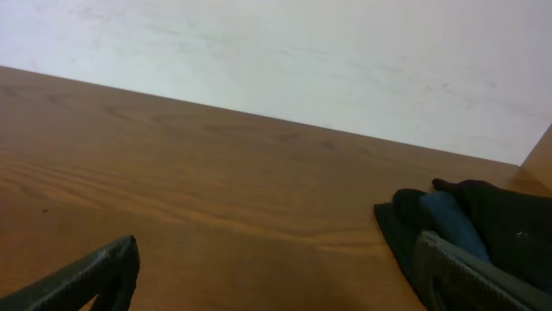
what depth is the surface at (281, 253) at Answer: 30.6 centimetres
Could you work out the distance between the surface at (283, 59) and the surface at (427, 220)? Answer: 37.3 centimetres
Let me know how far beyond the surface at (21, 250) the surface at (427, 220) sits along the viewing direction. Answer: 11.2 centimetres
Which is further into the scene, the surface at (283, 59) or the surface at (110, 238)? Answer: The surface at (283, 59)
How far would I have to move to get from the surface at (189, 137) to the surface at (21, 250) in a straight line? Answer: 26.6 centimetres
